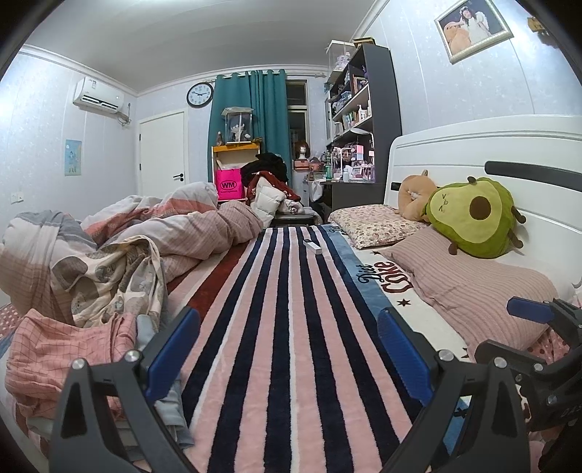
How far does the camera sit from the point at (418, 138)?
1.055 meters
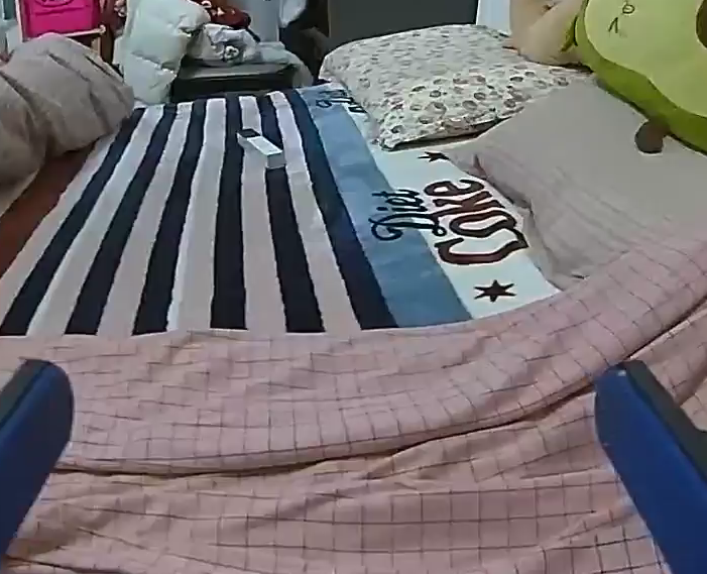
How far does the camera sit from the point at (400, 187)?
0.821 meters
